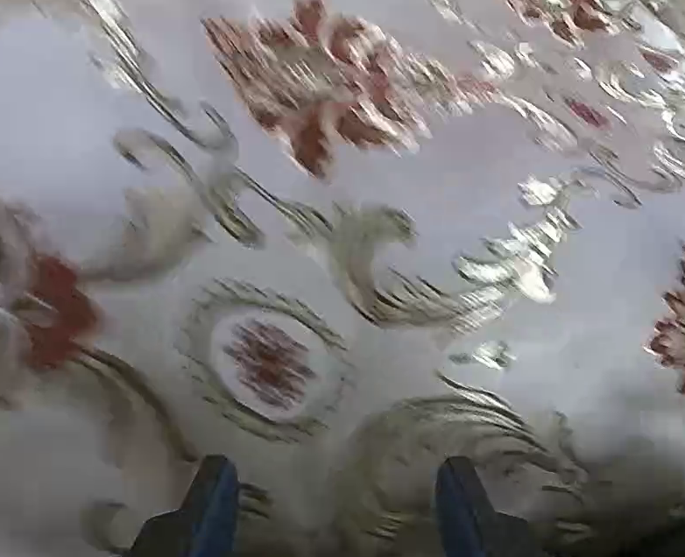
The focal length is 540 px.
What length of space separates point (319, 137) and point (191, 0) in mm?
121

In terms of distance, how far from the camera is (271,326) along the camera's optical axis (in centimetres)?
21.8

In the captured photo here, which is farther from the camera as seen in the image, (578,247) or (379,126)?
(379,126)

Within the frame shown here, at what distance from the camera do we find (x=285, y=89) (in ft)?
0.986

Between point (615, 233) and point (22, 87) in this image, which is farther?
point (615, 233)

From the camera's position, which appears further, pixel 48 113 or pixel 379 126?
pixel 379 126

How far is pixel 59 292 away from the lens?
15.8cm

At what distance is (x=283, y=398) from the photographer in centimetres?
21.1

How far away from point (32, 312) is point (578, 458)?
0.217 meters

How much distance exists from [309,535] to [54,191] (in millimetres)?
165

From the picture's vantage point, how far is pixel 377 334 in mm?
231

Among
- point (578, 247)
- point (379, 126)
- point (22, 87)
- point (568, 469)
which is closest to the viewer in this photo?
point (22, 87)

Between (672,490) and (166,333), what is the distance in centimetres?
22.8

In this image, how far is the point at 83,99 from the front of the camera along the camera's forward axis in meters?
0.191

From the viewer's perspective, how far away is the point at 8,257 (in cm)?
15.2

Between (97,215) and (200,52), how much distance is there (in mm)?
135

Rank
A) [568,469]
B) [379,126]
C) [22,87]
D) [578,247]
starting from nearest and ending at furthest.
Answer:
1. [22,87]
2. [568,469]
3. [578,247]
4. [379,126]

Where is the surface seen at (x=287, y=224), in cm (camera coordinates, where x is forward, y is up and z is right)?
(25.0, 2.5, -2.5)

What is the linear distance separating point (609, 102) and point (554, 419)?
0.278m

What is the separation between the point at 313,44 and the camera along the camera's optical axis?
1.077 ft

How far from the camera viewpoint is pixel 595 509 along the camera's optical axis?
0.200m

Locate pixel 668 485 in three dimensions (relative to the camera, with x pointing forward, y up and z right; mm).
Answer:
(202, -91, 151)

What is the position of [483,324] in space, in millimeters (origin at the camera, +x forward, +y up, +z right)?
(223, -19, 60)
